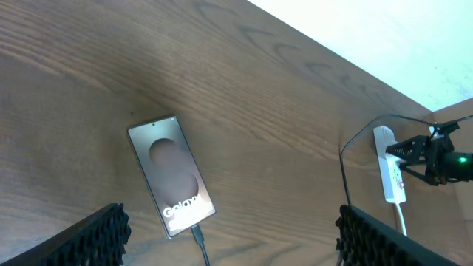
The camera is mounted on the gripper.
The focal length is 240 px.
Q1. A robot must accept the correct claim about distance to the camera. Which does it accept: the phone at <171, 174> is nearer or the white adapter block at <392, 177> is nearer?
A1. The phone is nearer

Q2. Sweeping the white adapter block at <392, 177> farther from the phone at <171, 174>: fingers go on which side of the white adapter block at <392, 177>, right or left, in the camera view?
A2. Left

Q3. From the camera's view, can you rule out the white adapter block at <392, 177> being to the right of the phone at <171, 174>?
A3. No

